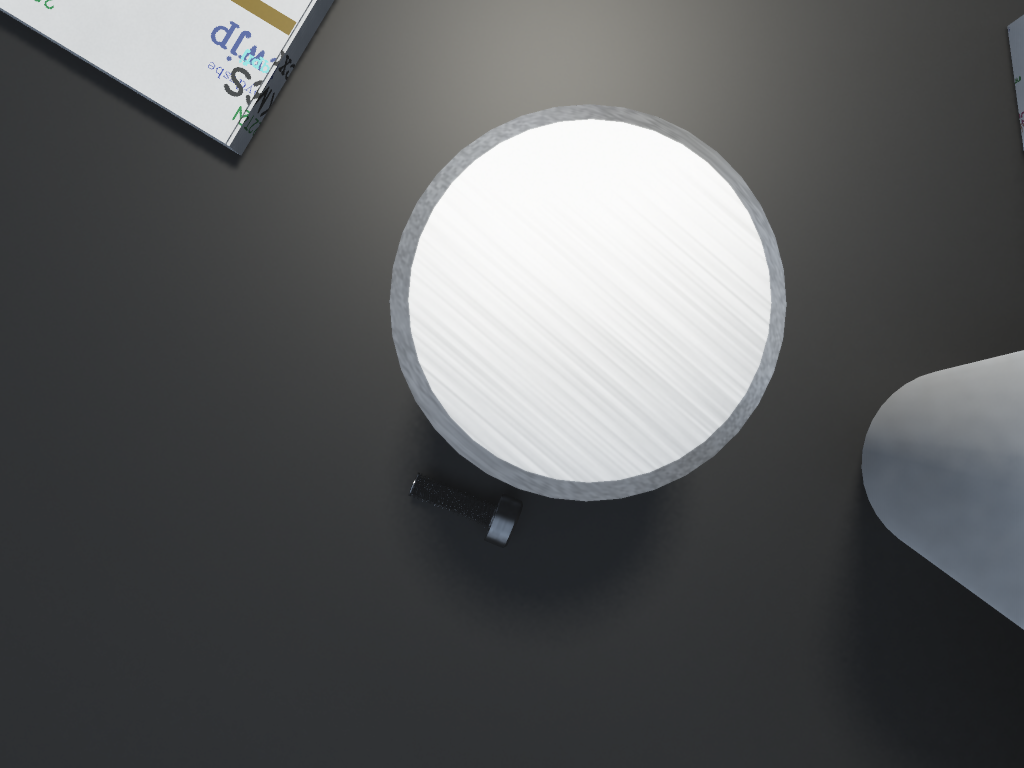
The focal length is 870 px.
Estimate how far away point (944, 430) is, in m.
0.21
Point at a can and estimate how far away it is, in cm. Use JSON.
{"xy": [588, 302], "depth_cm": 15.7}
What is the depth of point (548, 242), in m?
0.16
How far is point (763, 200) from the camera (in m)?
0.27
